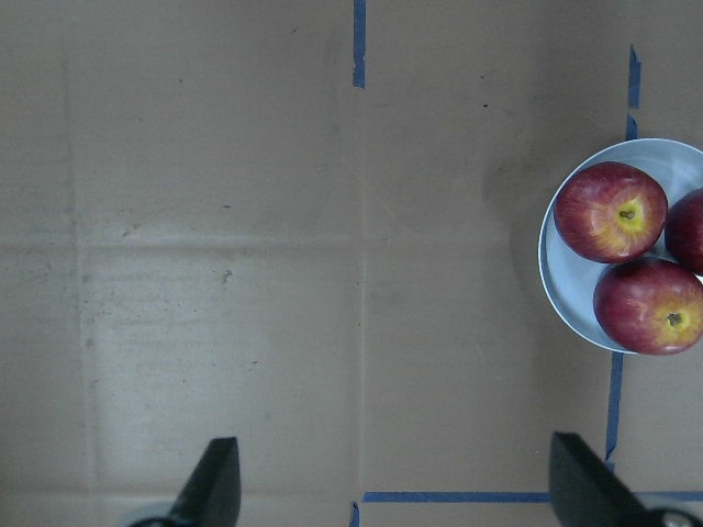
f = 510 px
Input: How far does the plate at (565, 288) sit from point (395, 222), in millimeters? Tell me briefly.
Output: ~158 mm
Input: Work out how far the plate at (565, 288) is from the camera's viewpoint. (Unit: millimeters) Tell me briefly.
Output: Maybe 444 mm.
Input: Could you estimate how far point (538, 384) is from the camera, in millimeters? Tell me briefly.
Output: Its depth is about 462 mm.
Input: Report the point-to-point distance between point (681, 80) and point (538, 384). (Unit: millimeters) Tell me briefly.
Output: Close to 291 mm.
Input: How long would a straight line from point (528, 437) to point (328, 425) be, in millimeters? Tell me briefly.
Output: 184 mm or so.
